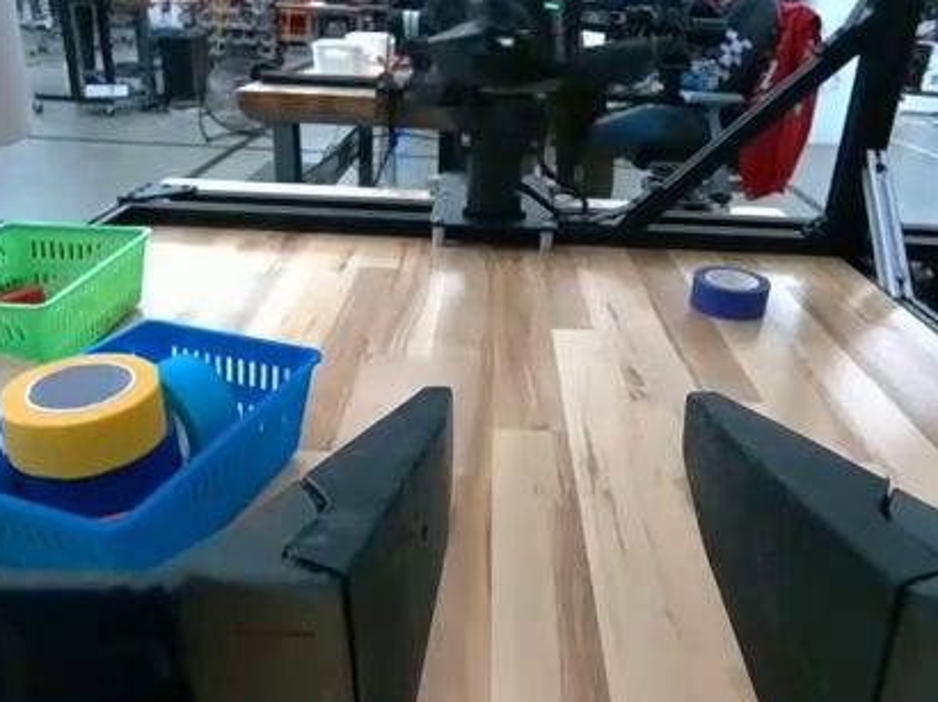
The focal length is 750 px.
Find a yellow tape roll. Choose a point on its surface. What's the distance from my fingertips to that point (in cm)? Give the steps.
Where the fingertips would meet: at (575, 442), depth: about 11.0 cm
Yellow tape roll: at (81, 405), depth: about 30.3 cm
Forward = object depth - fingertip depth = 30.3 - 11.0 = 19.3 cm
Right of the fingertips: about -18.5 cm
Down from the fingertips: about 1.9 cm
Straight-line distance = sqrt(forward^2 + right^2 + down^2) = sqrt(19.3^2 + (-18.5)^2 + 1.9^2) = 26.8 cm
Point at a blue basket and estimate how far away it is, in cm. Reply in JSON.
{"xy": [5, 531], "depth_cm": 29.0}
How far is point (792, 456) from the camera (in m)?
0.08
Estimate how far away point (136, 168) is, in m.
3.15
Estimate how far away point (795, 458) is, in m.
0.08
